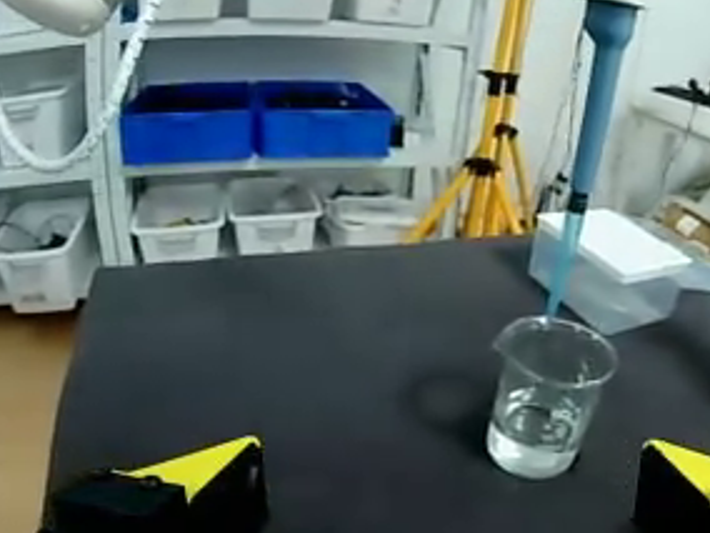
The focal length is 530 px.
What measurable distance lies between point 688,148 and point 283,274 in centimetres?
296.2

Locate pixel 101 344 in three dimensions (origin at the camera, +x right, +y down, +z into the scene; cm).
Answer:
(-20.8, 6.1, 39.0)

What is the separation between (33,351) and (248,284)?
4.681 ft

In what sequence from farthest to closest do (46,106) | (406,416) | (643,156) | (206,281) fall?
(643,156) → (46,106) → (206,281) → (406,416)

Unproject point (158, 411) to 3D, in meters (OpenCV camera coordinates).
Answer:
(-0.136, 0.096, 0.333)

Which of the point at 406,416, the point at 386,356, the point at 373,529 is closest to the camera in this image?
the point at 373,529

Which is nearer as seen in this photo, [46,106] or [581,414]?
[581,414]

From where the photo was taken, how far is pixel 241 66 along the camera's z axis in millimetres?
1977

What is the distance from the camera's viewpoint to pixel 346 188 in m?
2.184

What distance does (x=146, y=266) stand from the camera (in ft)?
1.660

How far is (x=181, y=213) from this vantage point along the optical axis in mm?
1874

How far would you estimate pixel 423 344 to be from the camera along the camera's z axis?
0.413 m

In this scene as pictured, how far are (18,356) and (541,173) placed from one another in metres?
2.416

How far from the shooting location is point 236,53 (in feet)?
6.383

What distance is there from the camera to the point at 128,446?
300 millimetres

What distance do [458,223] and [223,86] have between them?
3.456 feet

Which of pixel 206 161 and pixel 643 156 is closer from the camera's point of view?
pixel 206 161

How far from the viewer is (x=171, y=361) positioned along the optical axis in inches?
14.95

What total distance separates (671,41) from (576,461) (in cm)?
291.8

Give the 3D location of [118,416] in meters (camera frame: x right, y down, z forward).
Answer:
(-0.163, 0.099, 0.322)

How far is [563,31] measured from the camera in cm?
216.1

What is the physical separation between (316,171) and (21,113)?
118.3 centimetres
